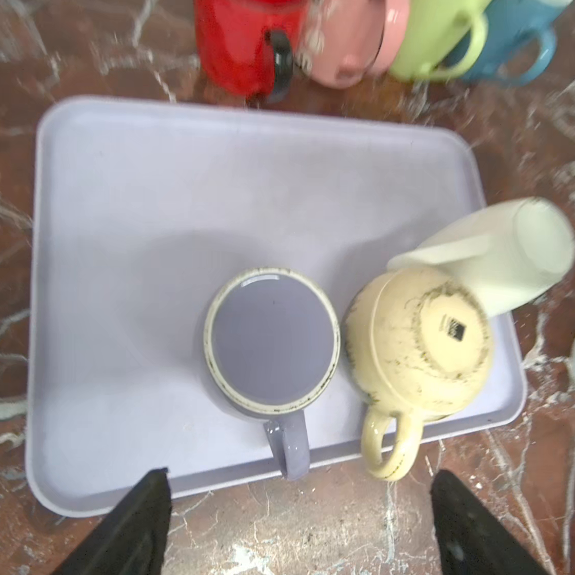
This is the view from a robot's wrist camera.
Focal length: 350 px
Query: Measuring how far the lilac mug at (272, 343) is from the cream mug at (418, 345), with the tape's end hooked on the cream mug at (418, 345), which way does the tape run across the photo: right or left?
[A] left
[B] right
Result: A
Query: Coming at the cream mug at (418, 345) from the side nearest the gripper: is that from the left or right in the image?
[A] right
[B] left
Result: B
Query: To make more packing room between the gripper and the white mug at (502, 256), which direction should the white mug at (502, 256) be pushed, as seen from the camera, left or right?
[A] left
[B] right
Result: B
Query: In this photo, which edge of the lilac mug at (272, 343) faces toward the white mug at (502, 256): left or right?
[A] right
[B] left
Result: A
